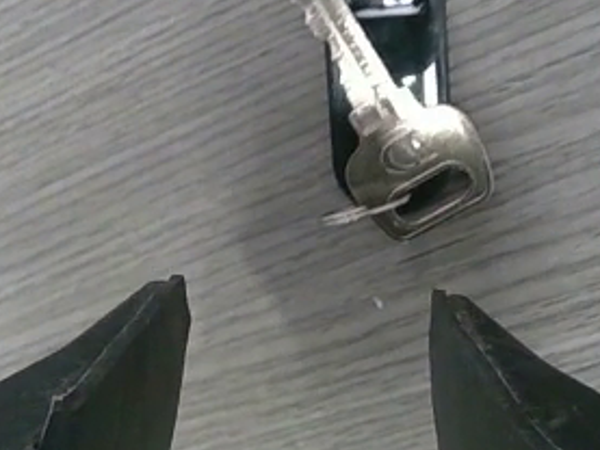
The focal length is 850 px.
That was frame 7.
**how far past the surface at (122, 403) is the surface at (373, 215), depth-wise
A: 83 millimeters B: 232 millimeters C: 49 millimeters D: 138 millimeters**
C

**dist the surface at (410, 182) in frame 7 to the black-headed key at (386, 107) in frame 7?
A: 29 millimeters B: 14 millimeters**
B

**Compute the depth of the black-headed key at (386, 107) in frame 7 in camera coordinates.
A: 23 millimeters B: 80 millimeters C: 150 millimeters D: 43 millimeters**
C

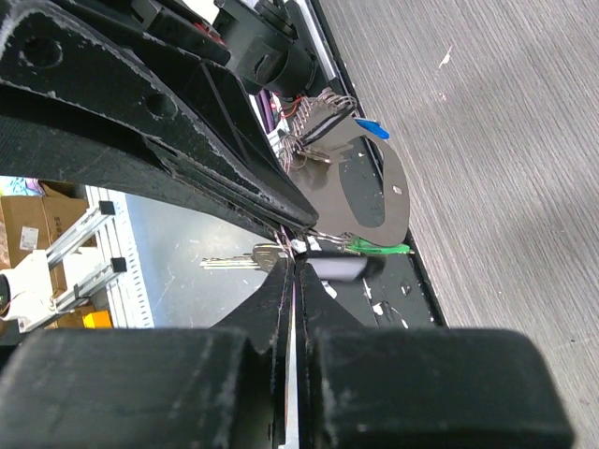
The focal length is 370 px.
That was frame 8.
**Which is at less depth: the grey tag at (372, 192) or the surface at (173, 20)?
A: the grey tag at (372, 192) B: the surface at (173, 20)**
B

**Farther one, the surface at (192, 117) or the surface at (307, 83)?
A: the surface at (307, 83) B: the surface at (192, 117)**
A

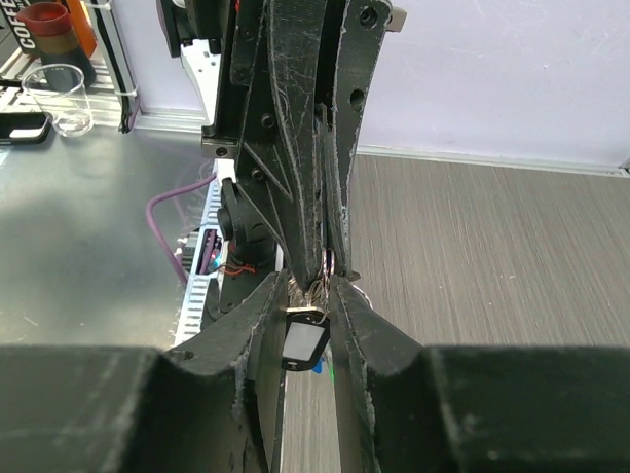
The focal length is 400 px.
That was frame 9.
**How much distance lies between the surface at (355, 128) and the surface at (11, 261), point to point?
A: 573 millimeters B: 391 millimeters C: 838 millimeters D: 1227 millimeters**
A

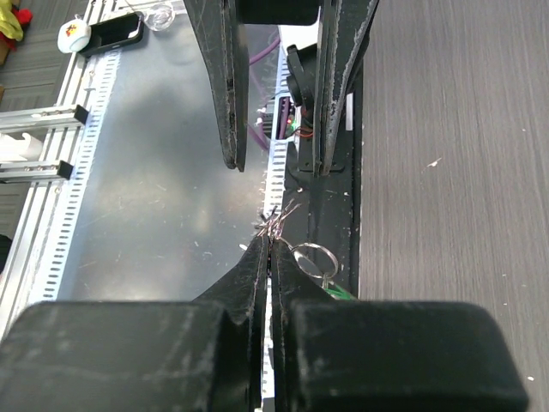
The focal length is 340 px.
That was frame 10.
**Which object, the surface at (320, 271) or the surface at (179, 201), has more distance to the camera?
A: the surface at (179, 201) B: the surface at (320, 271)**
A

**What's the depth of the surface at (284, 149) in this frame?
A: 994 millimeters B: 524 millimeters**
B

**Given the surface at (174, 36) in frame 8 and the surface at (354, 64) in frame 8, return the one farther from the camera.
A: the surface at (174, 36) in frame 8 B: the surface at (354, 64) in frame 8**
B

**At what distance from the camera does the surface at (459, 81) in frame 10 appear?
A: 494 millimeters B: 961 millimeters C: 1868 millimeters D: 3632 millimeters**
A

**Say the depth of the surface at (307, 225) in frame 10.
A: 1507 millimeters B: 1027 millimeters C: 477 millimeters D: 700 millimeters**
C

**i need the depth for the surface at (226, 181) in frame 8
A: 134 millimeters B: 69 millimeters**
A

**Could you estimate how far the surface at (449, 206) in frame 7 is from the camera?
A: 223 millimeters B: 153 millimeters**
B

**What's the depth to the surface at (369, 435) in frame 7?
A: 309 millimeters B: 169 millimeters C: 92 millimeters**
B

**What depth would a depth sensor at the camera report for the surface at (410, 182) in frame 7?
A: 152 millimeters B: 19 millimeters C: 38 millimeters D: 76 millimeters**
A

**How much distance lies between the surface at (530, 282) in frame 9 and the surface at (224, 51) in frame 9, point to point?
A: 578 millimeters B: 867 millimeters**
A

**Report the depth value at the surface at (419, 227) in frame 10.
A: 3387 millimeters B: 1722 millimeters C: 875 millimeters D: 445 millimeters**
D

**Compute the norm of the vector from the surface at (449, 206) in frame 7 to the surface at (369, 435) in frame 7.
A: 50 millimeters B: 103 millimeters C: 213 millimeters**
A

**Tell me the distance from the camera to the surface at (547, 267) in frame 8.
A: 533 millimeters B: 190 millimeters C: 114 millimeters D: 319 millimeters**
D

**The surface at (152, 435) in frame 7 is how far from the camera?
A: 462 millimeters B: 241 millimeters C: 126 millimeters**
C

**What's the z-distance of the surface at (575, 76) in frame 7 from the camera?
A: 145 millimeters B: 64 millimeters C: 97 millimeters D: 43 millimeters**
A

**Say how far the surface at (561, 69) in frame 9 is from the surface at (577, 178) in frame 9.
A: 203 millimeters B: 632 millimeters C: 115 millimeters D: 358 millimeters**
A

